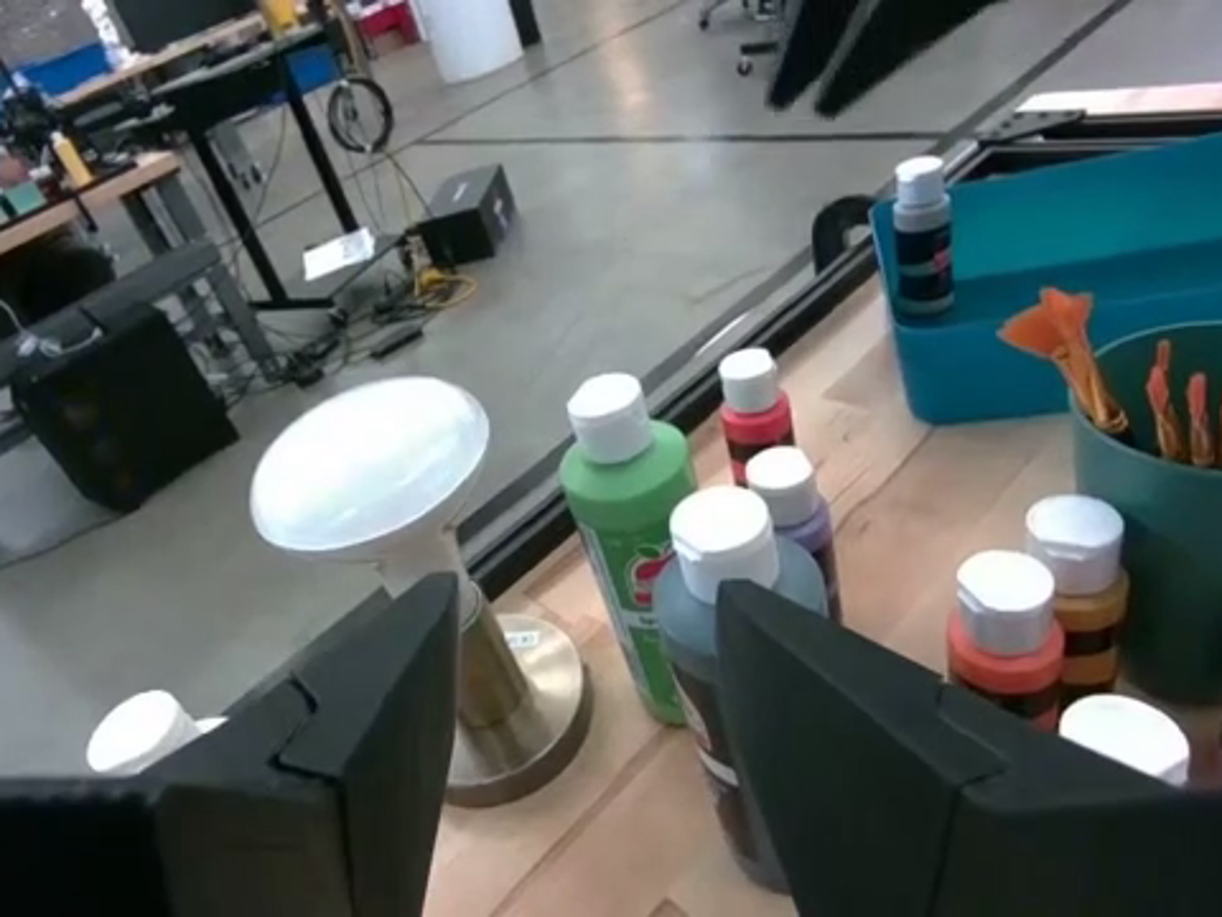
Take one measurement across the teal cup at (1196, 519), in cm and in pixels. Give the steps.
Physical size ≈ 13.5 cm
Edge pixels: (1196, 324), (1196, 701)
Size in pixels = 701 - 324 = 377 px
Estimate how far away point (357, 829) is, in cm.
6.3
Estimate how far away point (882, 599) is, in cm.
38.6
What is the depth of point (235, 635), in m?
1.913
